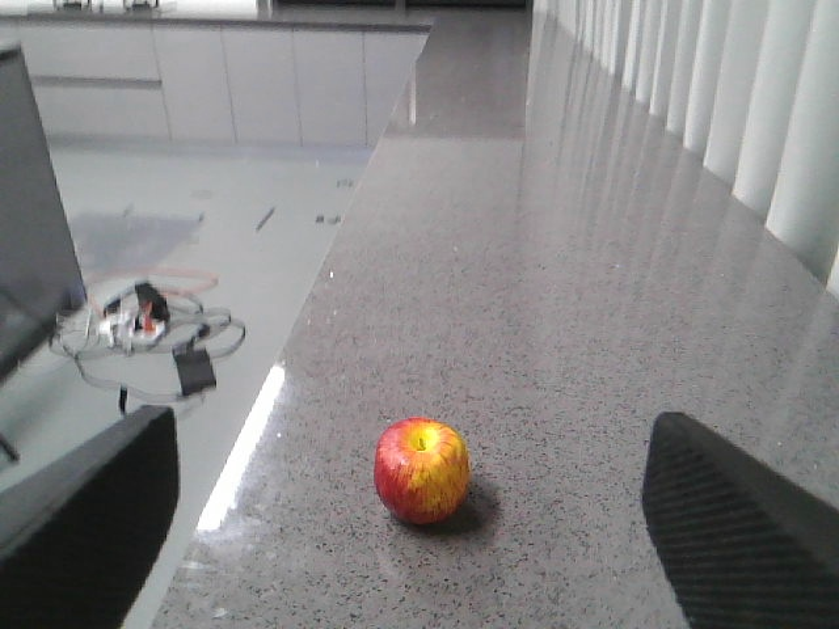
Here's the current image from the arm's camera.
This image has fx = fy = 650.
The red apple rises 6 centimeters from the countertop.
